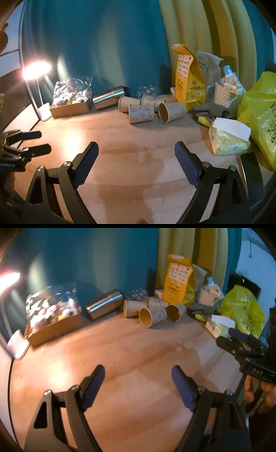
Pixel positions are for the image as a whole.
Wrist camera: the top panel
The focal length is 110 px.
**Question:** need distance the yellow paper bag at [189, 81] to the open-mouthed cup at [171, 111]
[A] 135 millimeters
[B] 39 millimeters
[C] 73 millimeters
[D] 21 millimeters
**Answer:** [A] 135 millimeters

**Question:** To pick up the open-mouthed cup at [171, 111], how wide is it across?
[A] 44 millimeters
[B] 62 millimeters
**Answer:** [B] 62 millimeters

